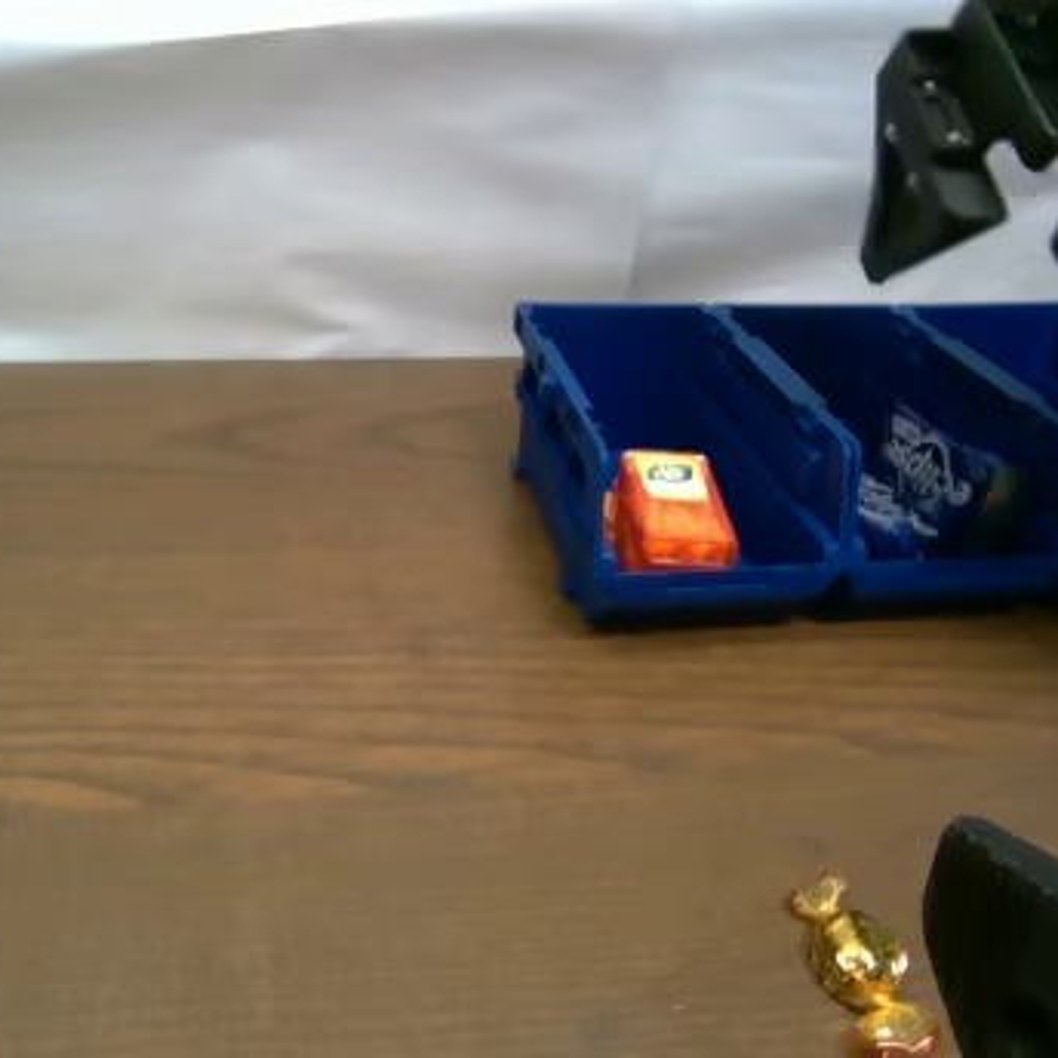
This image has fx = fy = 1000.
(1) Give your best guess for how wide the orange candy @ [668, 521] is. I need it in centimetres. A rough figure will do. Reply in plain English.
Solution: Width-wise, the orange candy @ [668, 521] comes in at 5 cm.
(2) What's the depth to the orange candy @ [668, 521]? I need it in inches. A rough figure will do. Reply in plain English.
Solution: Measured from the camera, the orange candy @ [668, 521] is 15 in away.
